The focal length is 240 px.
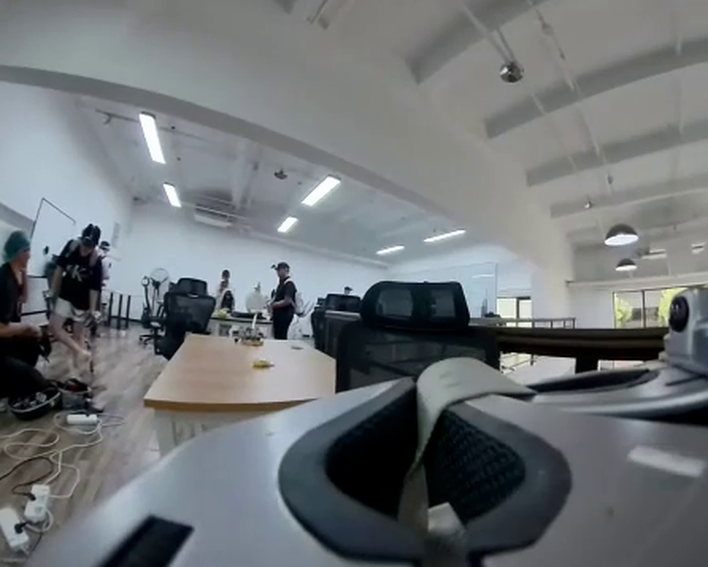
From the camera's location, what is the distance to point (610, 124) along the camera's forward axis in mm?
1759

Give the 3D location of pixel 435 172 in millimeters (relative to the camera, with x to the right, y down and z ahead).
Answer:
(856, -1215, 2330)

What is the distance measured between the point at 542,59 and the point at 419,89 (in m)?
1.518

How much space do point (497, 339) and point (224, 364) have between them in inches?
43.47

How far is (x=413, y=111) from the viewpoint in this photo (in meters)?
2.176

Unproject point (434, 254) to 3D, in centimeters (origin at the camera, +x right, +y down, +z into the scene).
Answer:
(199.7, -71.2, 575.2)

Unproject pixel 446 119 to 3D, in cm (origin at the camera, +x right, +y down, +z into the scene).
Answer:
(109.2, -206.9, 246.1)

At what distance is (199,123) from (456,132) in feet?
9.222

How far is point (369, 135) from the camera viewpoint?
190.2 centimetres

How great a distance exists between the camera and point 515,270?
471.7cm

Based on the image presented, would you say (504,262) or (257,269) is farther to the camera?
(257,269)

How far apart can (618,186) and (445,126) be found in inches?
150.27

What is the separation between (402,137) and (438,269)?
13.401 ft

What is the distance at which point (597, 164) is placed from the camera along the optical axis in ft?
7.692

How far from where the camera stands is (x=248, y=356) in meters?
1.245

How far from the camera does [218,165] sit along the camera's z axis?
425.6 centimetres

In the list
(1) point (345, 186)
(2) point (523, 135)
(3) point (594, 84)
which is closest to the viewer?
(3) point (594, 84)

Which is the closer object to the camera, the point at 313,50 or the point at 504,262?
the point at 313,50

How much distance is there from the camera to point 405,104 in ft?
6.972

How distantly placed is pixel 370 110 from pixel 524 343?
2263mm

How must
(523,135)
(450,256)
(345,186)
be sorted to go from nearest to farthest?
(523,135), (345,186), (450,256)

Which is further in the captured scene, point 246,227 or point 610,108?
point 246,227

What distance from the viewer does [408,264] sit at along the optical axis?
609.9 cm
